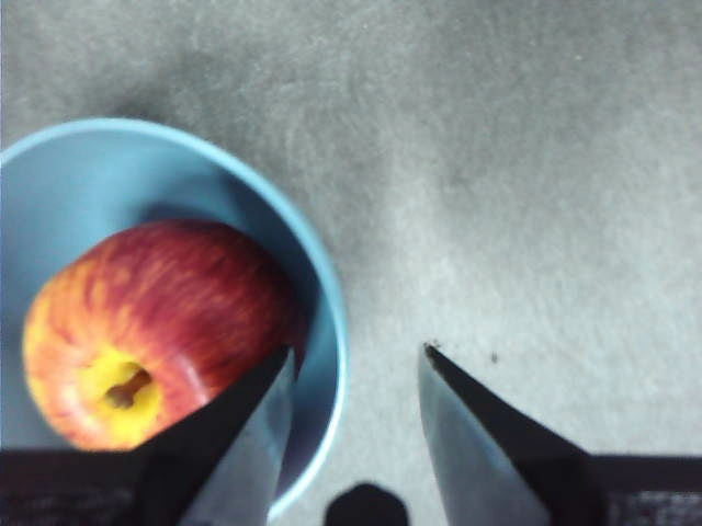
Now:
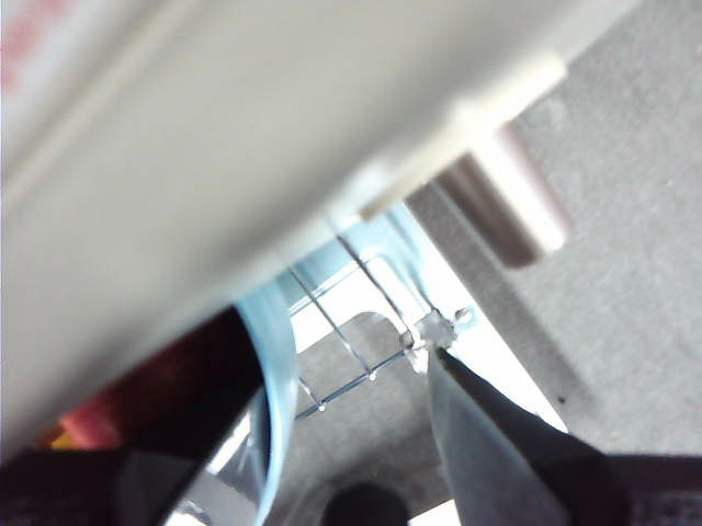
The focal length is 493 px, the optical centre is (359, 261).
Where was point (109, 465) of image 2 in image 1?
on the gripper
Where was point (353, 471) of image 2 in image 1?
out of view
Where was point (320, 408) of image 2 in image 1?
out of view
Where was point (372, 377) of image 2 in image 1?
out of view
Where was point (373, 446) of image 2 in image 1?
out of view
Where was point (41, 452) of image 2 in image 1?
on the gripper
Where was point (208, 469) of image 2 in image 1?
on the gripper
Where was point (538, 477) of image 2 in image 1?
on the gripper
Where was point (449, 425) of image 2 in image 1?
on the gripper
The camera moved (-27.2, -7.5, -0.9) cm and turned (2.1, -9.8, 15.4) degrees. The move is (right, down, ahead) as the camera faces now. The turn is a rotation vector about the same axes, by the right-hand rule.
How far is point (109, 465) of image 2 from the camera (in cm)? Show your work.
Same point in image 1: it moves with the camera, so can't triangulate
Estimated depth ~ 5.5 cm
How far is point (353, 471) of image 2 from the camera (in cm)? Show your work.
Same point in image 1: out of view, so can't triangulate
Estimated depth ~ 27.4 cm
